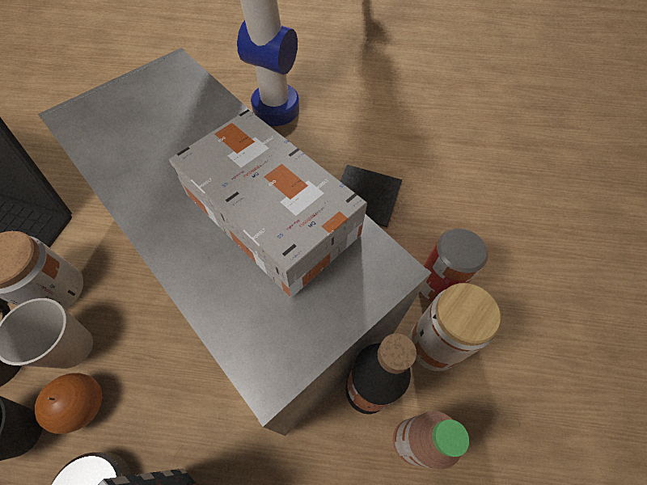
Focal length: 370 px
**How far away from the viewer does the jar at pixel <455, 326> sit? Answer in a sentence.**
In camera coordinates, the jar at pixel <455, 326> has a depth of 40.3 cm.

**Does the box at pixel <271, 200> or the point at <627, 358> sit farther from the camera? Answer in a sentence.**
Measured from the camera, the farther of the box at pixel <271, 200> and the point at <627, 358> is the point at <627, 358>.

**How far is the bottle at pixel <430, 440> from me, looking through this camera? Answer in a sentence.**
The depth of the bottle at pixel <430, 440> is 35.8 cm.

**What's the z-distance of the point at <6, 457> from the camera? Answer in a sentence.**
From the viewpoint of this photo, the point at <6, 457> is 44.3 cm away.

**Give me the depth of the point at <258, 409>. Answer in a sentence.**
The camera depth at the point at <258, 409> is 30.3 cm.

